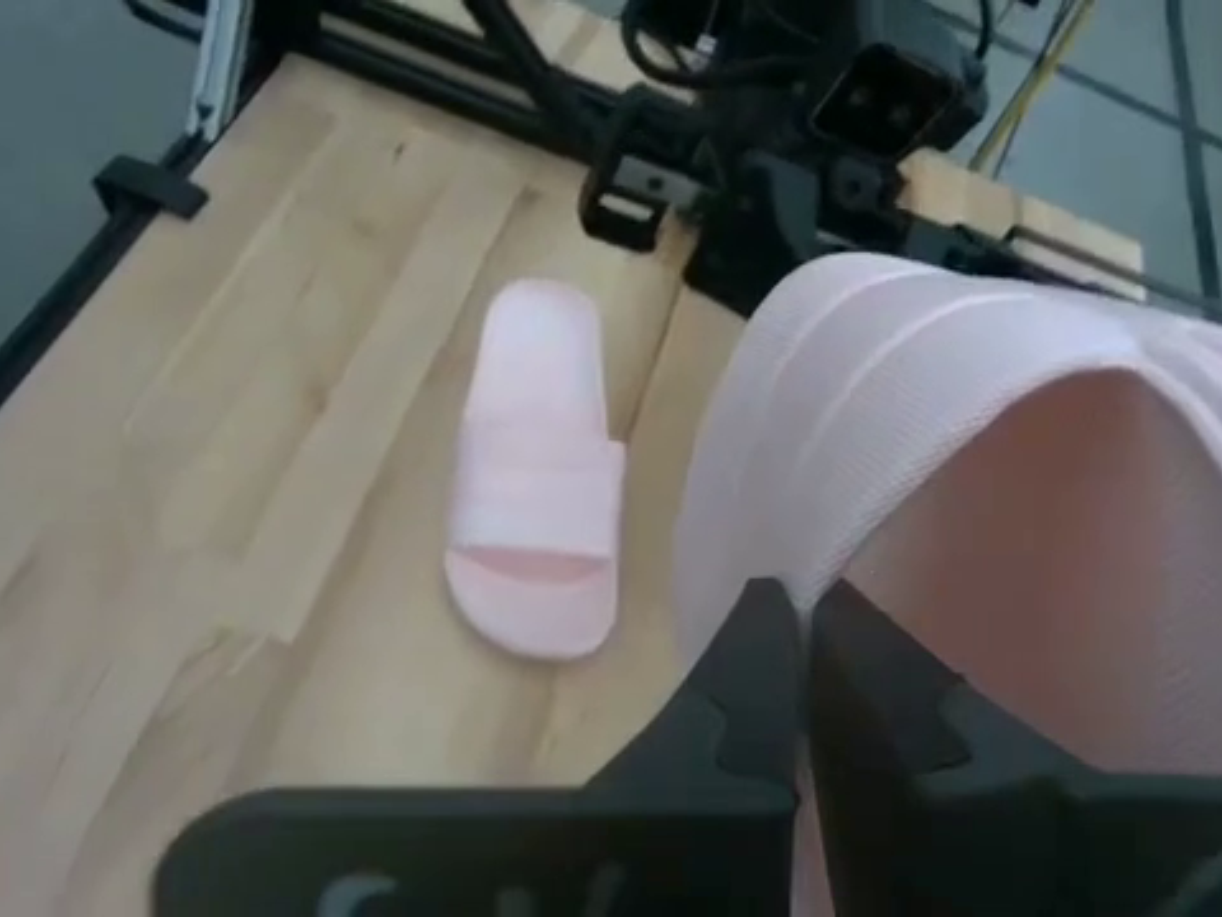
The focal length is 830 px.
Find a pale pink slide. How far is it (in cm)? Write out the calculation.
Pixel: (533, 548)
Edge pixels: (456, 465), (621, 474)
Size in pixels = √((621 − 456)² + (474 − 465)²) = 165 px
Actual size ≈ 9.5 cm
Distance = focal length × actual size ÷ size in pixels = 830 × 9.5 ÷ 165 = 47.8 cm
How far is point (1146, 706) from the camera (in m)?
0.12
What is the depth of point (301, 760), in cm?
42.1
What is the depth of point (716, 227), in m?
0.29
